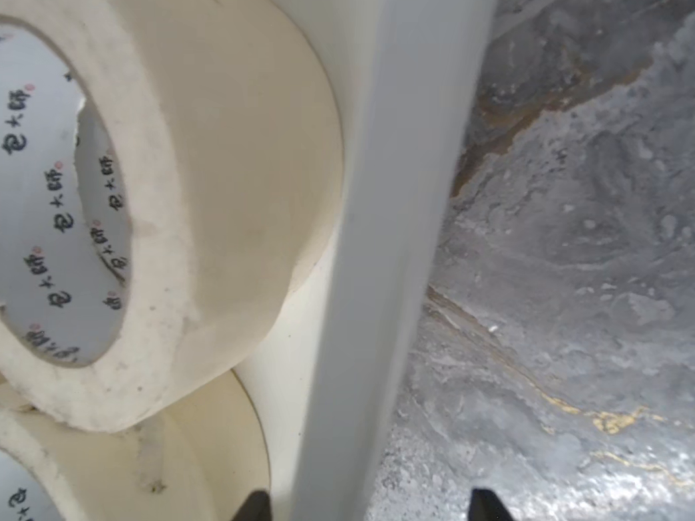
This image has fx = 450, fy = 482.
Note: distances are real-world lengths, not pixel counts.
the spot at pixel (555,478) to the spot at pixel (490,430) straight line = 2 centimetres
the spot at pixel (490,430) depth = 14 centimetres
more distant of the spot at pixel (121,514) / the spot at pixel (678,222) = the spot at pixel (121,514)
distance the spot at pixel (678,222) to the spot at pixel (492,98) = 6 centimetres
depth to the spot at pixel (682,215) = 11 centimetres
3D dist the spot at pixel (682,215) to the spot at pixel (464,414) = 8 centimetres
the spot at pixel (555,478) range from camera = 13 centimetres
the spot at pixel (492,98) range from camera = 12 centimetres
